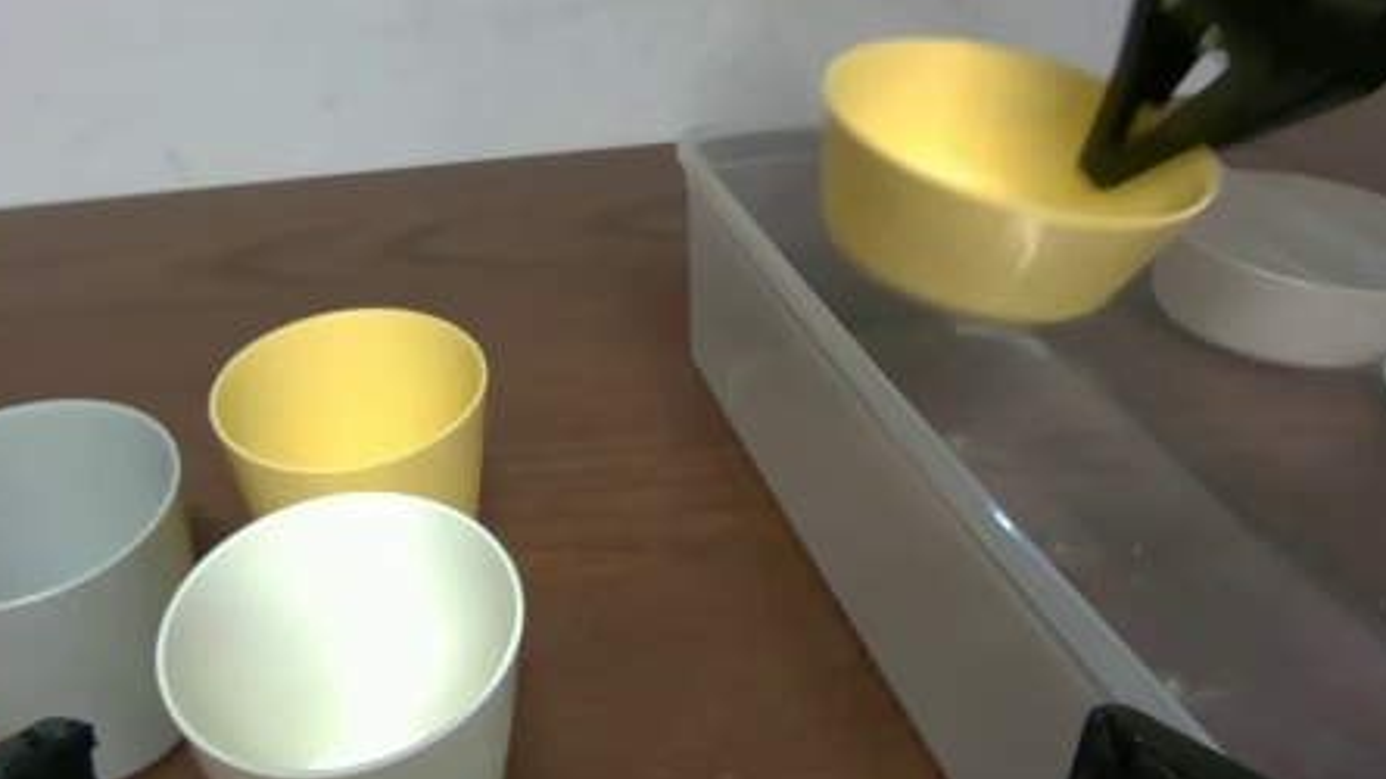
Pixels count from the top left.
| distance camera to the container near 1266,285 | 15.9 inches |
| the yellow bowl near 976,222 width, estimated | 4.1 inches |
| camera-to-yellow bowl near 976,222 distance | 11.5 inches |
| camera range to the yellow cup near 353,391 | 12.4 inches |
